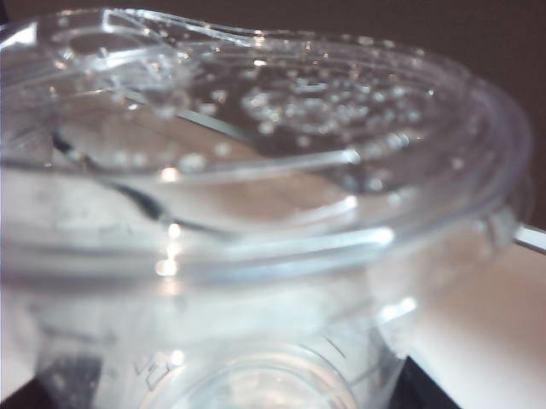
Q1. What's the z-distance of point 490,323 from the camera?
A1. About 20.7 cm.

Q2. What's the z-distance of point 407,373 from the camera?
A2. About 8.4 cm.

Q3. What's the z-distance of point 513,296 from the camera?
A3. About 22.3 cm.

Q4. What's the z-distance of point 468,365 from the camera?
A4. About 18.5 cm.

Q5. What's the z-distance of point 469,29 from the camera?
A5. About 23.1 cm.

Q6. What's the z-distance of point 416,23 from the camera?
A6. About 25.0 cm.

